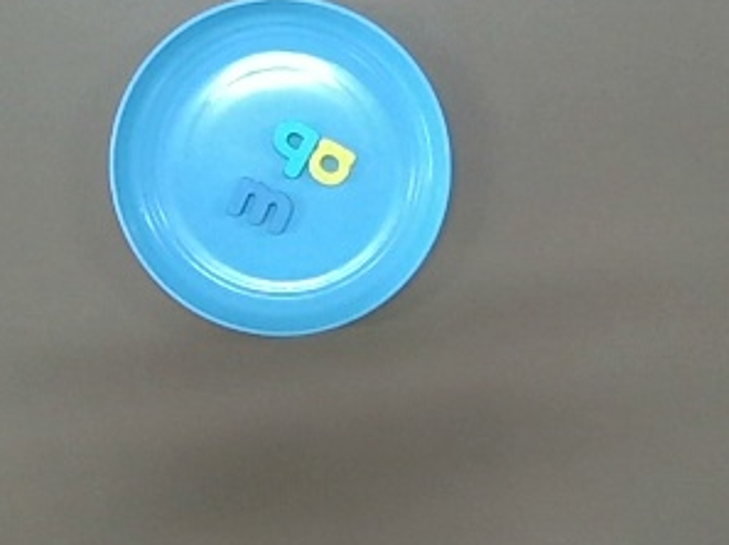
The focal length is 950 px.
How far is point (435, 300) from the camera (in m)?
0.592
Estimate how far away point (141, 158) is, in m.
0.556
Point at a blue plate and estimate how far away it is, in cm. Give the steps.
Position in the image: (281, 168)
Endpoints: (111, 165), (450, 165)
Apparent size = 450 - 111 = 339 px
Real size ≈ 19.6 cm
Distance from the camera = focal length * real size / apparent size = 950 * 19.6 / 339 = 54.9 cm
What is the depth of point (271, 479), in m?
0.606
